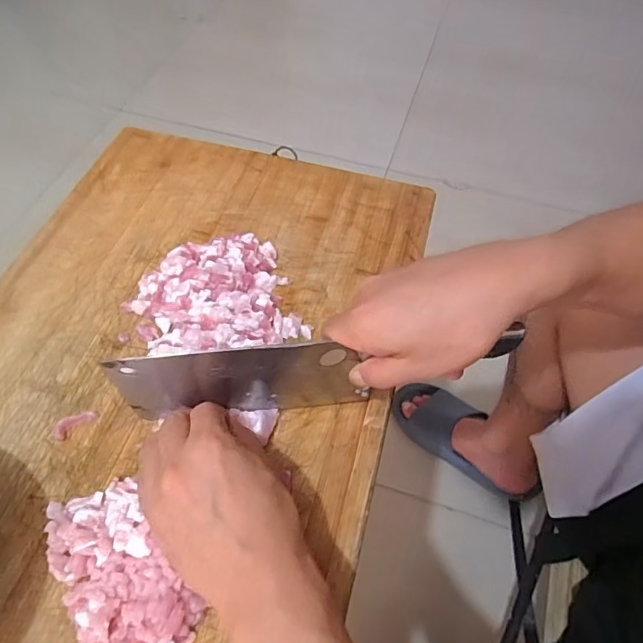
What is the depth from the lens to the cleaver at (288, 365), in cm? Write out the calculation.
Edges: (111, 383), (514, 350)
Real span parallel to the image plane ≈ 30.5 cm
Span in the image = √((514 - 111)² + (383 - 350)²) = 404 px
Focal length ≈ 470 px
Depth = focal length × real span / span in the image = 470 × 30.5 / 404 = 35.5 cm
